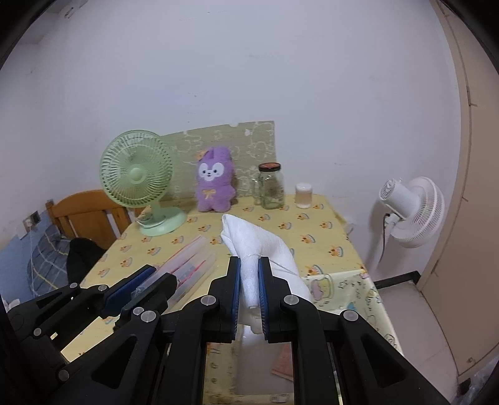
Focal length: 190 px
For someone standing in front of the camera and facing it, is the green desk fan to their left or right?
right
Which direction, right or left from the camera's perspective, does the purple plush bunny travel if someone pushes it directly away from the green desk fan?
right
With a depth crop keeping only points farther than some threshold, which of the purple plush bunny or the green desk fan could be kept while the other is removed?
the purple plush bunny
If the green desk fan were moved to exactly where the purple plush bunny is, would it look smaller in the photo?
yes
